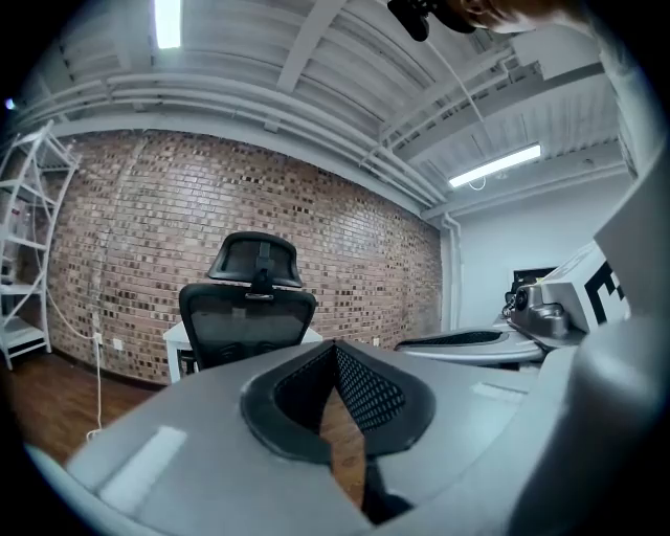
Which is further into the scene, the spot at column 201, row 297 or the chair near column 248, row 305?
the chair near column 248, row 305
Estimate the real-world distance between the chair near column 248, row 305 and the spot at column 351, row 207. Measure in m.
1.60 meters
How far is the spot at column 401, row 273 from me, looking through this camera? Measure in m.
2.14 meters
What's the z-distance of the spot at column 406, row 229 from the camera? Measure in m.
2.31 meters
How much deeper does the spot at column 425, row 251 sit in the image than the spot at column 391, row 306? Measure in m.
0.58 meters
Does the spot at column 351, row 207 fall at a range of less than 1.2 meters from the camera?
no
